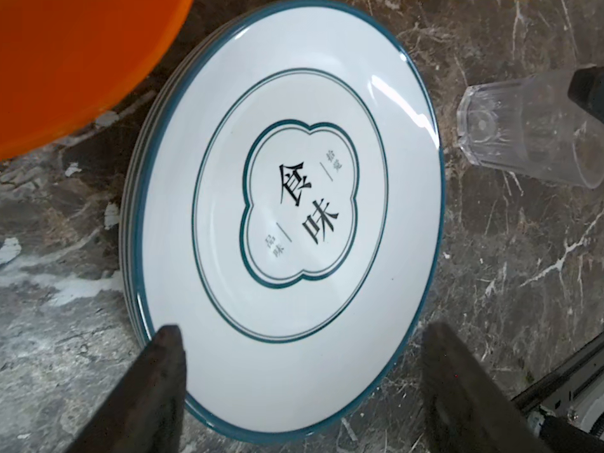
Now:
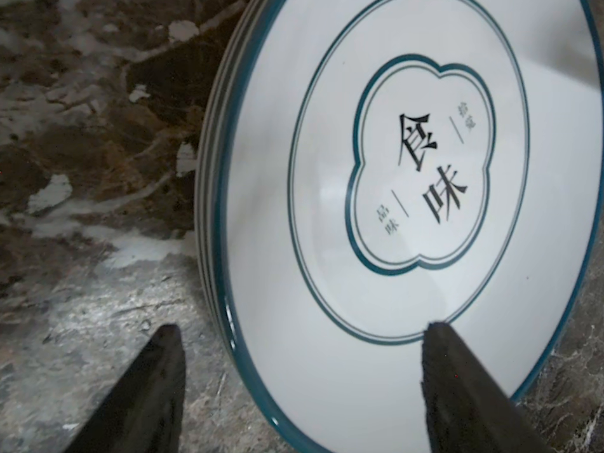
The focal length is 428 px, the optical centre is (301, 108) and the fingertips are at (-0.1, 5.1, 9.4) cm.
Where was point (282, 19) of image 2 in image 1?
[178, 113]
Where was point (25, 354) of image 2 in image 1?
out of view
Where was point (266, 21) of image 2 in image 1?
[168, 111]
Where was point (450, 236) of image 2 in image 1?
[327, 252]
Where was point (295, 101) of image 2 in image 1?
[194, 165]
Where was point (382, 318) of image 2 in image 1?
[276, 322]
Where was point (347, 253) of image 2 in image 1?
[244, 275]
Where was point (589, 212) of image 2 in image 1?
[434, 224]
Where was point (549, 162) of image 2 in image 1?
[404, 188]
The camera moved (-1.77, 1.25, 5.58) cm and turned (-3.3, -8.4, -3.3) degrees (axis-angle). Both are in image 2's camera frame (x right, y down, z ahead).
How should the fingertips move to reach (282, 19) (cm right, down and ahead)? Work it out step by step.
In image 1: (178, 113)
Lens distortion: small, but non-square pixels can throw off triangulation
Depth by eye ≈ 11.7 cm
Right of the camera = (x - centre x) · depth / focal length = (282 - 301) · 11.7 / 428 = -0.5 cm
Down from the camera = (y - centre y) · depth / focal length = (19 - 108) · 11.7 / 428 = -2.4 cm
From the fingertips = (right, down, depth) - fingertips = (-0.5, -2.4, 11.7) - (-0.1, 5.1, 9.4) = (-0.4, -7.5, 2.3) cm
Between the fingers? no
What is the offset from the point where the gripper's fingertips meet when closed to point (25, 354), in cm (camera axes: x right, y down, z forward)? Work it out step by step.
In image 1: out of view, so can't triangulate
Depth by eye ≈ 12.1 cm
Right of the camera ≈ -7.8 cm
Down from the camera ≈ 6.5 cm
From the fingertips = (right, down, depth) - fingertips = (-7.8, 6.5, 12.1) - (-0.1, 5.1, 9.4) = (-7.7, 1.4, 2.7) cm
Between the fingers? no
